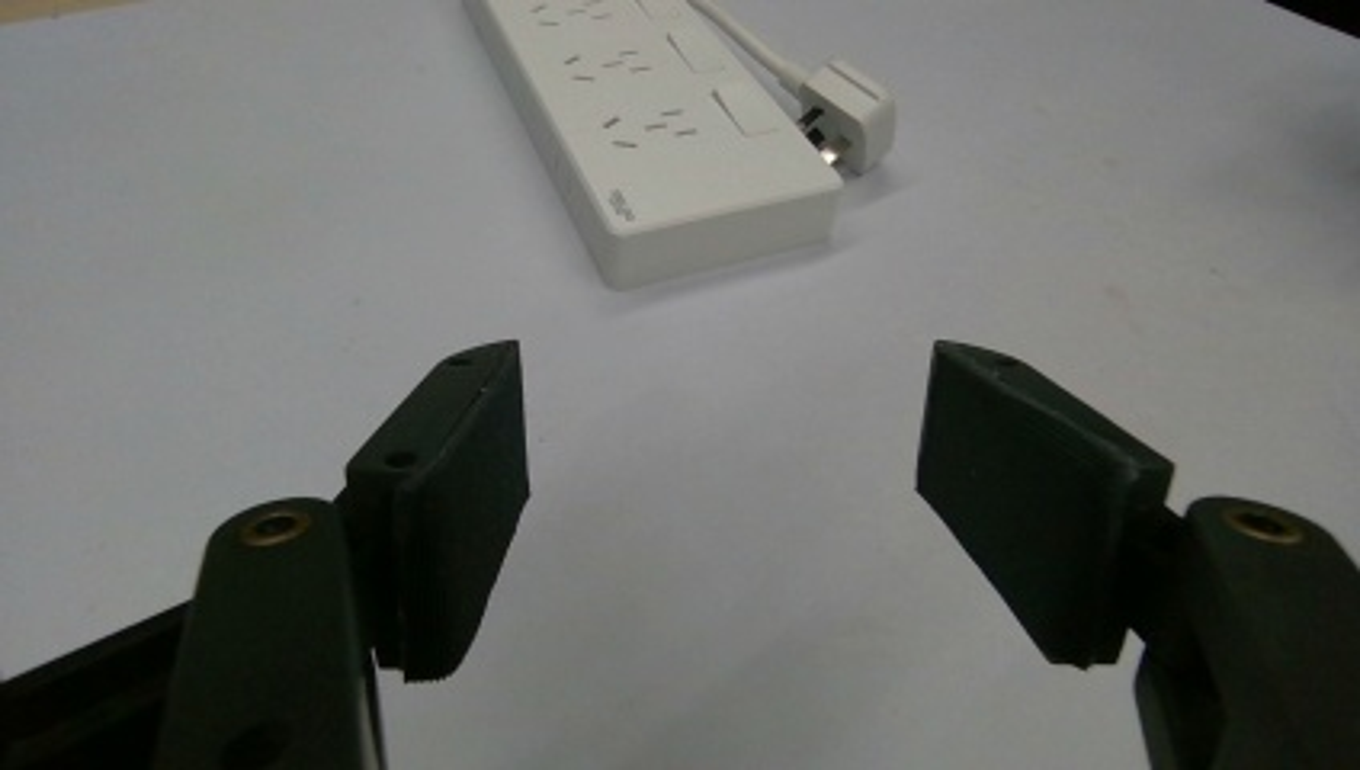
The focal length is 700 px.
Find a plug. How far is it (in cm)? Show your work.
Location: (848, 120)
Edge pixels: (808, 77), (883, 151)
Size in pixels = sqrt((883 - 808)**2 + (151 - 77)**2) = 105 px
Physical size ~ 4.0 cm
Distance from the camera = focal length * physical size / size in pixels = 700 * 4.0 / 105 = 26.7 cm
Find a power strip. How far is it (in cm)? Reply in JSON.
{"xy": [697, 184], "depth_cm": 22.8}
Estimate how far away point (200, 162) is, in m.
0.252
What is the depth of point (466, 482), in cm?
8.1
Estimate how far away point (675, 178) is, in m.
0.230
